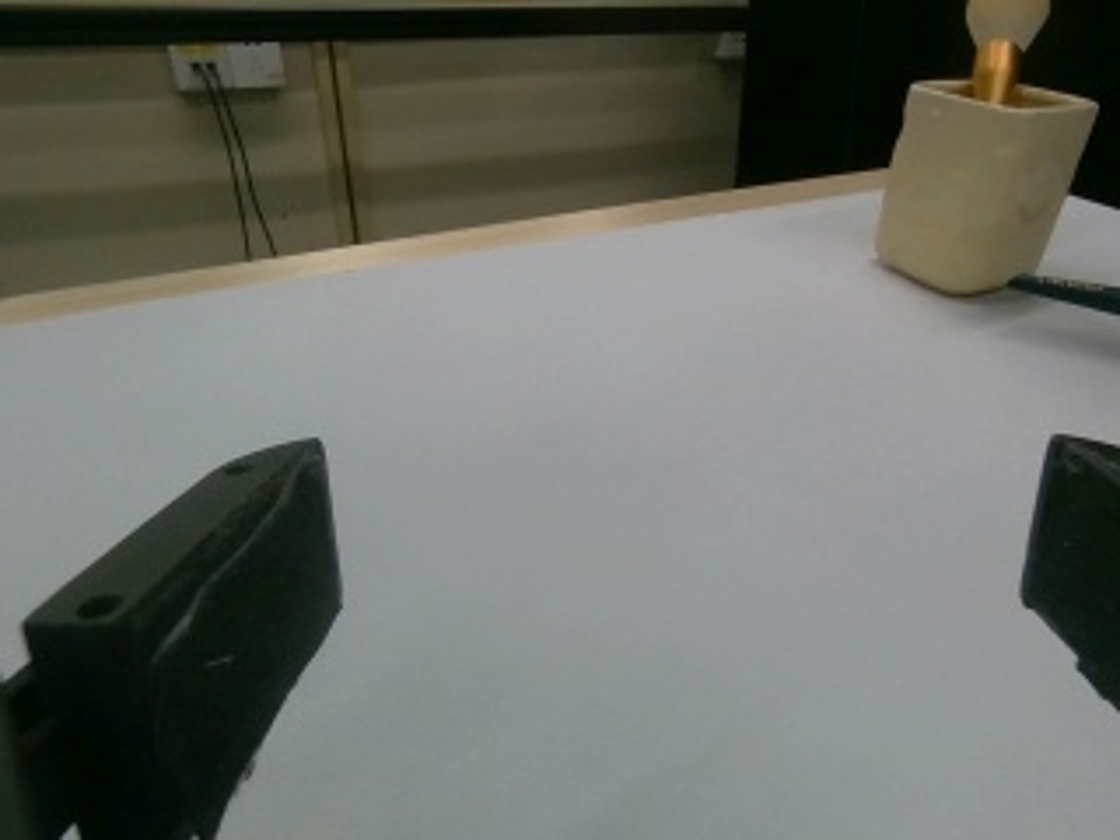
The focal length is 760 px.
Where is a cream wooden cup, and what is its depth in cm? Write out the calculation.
Position in the image: (985, 159)
Edges: (955, 290), (1001, 107)
Span in pixels = √((1001 − 955)² + (290 − 107)²) = 189 px
Actual span ≈ 10.2 cm
Depth = focal length × actual span / span in pixels = 760 × 10.2 / 189 = 41.0 cm
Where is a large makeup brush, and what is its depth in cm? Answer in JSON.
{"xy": [1002, 43], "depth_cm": 44.3}
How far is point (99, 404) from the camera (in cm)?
32.6
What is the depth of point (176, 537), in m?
0.069
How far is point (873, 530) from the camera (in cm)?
27.7
